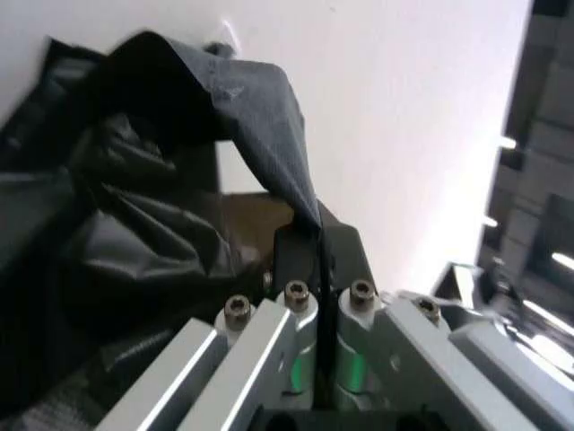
Say whether the spot at (447, 114) is located less than 2 meters from the camera that shot this. Answer: yes
What's the range from the camera to the spot at (48, 54)? (Unit: metres) Answer: 0.313 meters
Looking at this photo, is the spot at (74, 54) or the spot at (390, 169) farther from where the picture was taken? Answer: the spot at (390, 169)
what is distance of the spot at (265, 48) to the camera
(Unit: metres) Answer: 0.512 meters
Compared with the spot at (404, 207), is the spot at (489, 145) closer to the camera? Answer: no
I'd like to know the distance between the spot at (404, 207) and the spot at (74, 54). (Unit: metres) Answer: 1.100 meters
